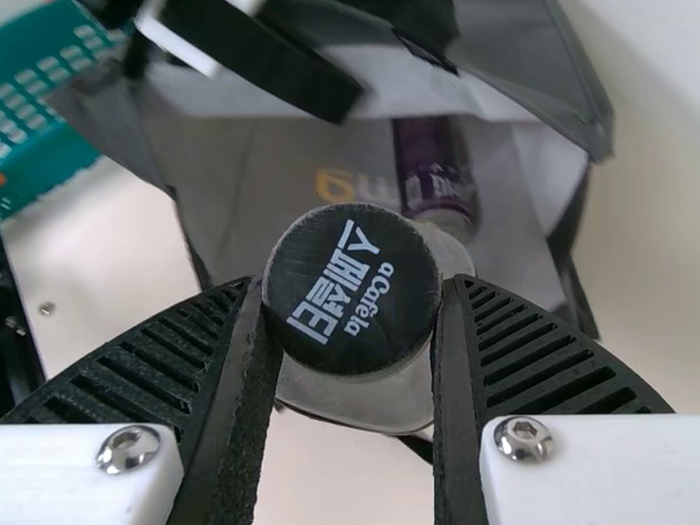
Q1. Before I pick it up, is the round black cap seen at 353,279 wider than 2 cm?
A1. yes

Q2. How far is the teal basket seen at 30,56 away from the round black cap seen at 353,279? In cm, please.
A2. 78.2 cm

